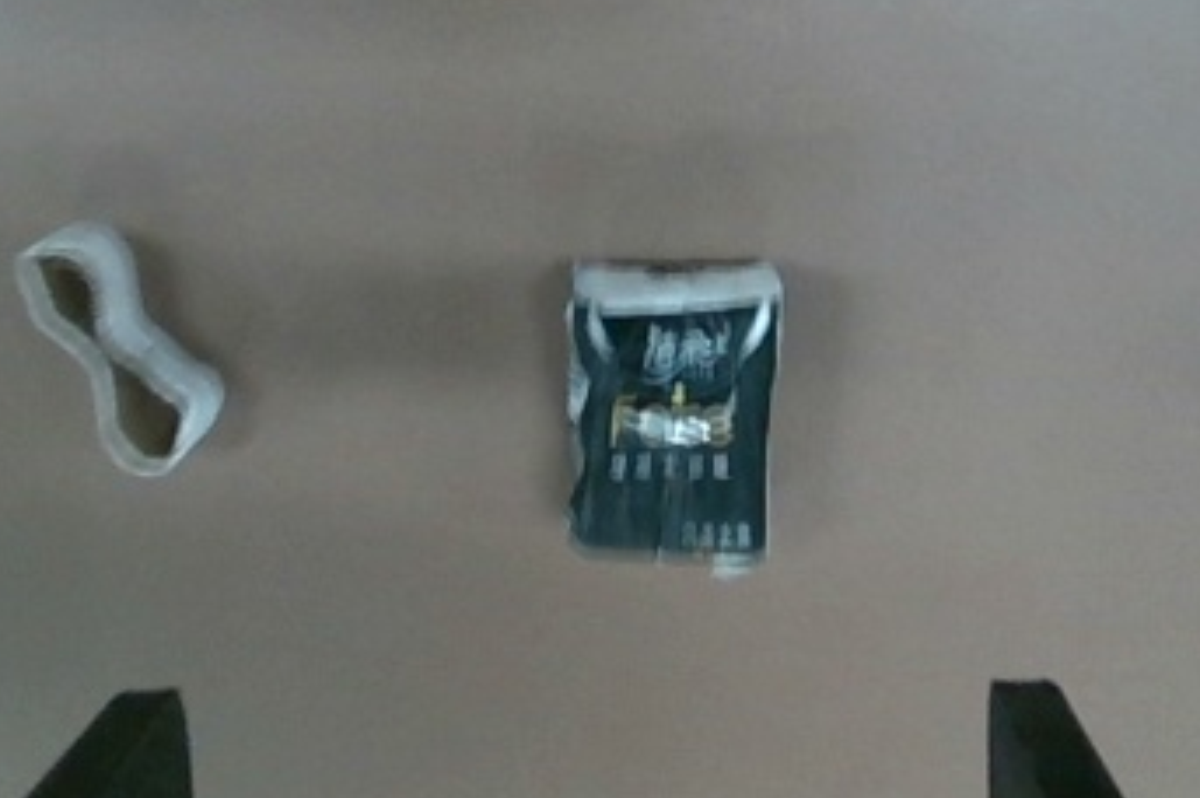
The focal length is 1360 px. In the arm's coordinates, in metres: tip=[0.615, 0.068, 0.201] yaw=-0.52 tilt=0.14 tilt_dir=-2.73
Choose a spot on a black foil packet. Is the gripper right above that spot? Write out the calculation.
Black foil packet: pixel (676, 341)
Spot straight below the gripper: (694, 275)
Error right in the image ~ -0.004 m
Error up in the image ~ -0.016 m
Image right, in the arm's axes = (cos(yaw), sin(yaw)) = (cos(-0.52), sin(-0.52)) = (0.868, -0.497)
Image up, in the arm's axes = (-sin(yaw), cos(yaw)) = (0.497, 0.868)
Move = error right * image right + error up * image up = -0.004 * (0.868, -0.497) + (-0.016) * (0.497, 0.868) = (-0.011, -0.012) m
New position = tip + move = (0.615, 0.068) + (-0.011, -0.012) = (0.604, 0.056) m
Distance to move = sqrt((-0.011)**2 + (-0.012)**2) = 0.016 m
Lined up (within 0.02 m)? 0.016 < 0.02, so yes
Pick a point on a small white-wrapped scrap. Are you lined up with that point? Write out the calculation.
Small white-wrapped scrap: pixel (155, 393)
Spot straight below the gripper: (694, 275)
Error right in the image ~ -0.152 m
Error up in the image ~ -0.037 m
Image right, in the arm's axes = (cos(yaw), sin(yaw)) = (cos(-0.52), sin(-0.52)) = (0.868, -0.497)
Image up, in the arm's axes = (-sin(yaw), cos(yaw)) = (0.497, 0.868)
Move = error right * image right + error up * image up = -0.152 * (0.868, -0.497) + (-0.037) * (0.497, 0.868) = (-0.150, 0.043) m
New position = tip + move = (0.615, 0.068) + (-0.150, 0.043) = (0.465, 0.111) m
Distance to move = sqrt((-0.150)**2 + 0.043**2) = 0.156 m
Lined up (within 0.02 m)? 0.156 >= 0.02, so no
